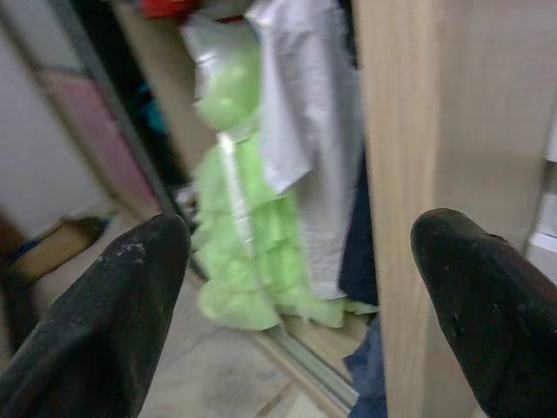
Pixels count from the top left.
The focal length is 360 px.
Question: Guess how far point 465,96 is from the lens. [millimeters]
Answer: 202 mm

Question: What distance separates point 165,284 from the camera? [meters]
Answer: 0.079 m

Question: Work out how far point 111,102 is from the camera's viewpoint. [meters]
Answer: 0.801 m

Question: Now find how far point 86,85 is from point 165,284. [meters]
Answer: 0.952 m

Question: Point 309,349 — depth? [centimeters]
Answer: 77.4 cm

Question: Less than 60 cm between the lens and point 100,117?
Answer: No

